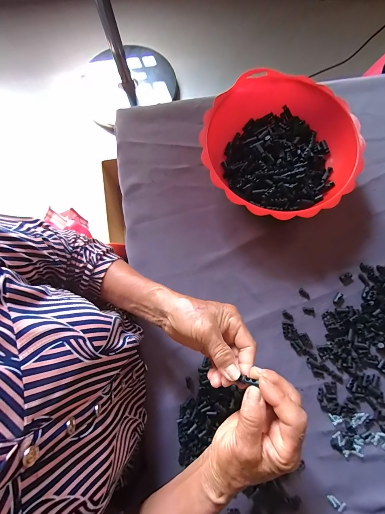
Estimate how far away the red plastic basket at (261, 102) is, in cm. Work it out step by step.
Endpoints: (200, 143), (364, 143)
Physical size ≈ 27.2 cm
Apparent size = 364 − 200 = 164 px
Focal length ≈ 250 px
Distance = focal length × physical size ÷ apparent size = 250 × 27.2 ÷ 164 = 41.5 cm
